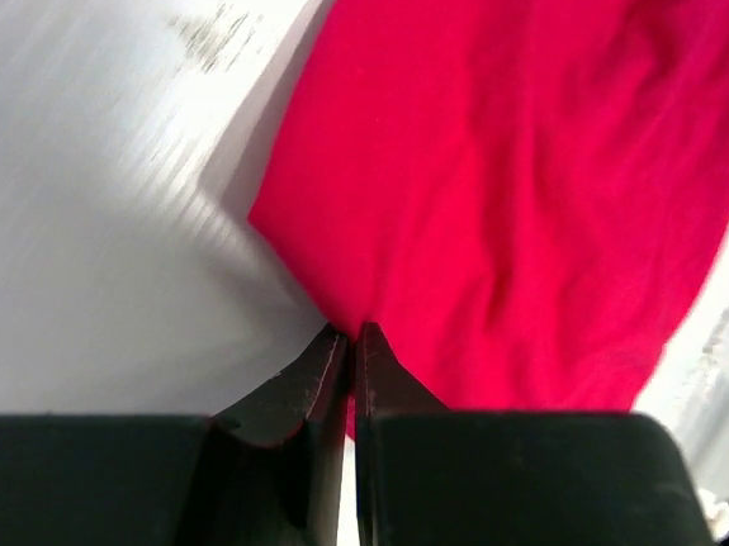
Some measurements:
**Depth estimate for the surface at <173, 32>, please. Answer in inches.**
Estimated at 4 in.

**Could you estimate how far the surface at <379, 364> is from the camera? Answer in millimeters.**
The surface at <379, 364> sits about 105 mm away.

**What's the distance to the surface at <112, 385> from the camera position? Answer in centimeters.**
Approximately 11 cm.

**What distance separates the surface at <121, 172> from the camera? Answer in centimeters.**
Estimated at 10 cm.

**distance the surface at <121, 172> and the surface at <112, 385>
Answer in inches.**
It's about 2 in.

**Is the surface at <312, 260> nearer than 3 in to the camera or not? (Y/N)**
N

